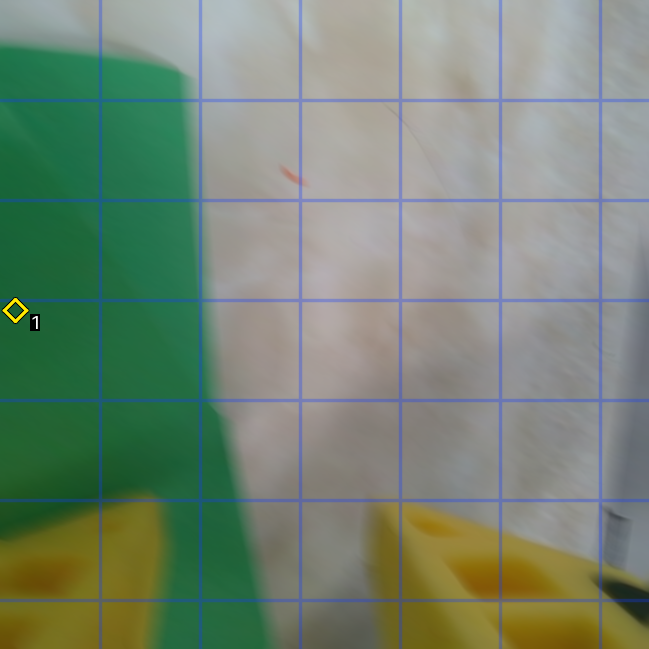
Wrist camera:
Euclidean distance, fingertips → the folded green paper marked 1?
56 millimeters
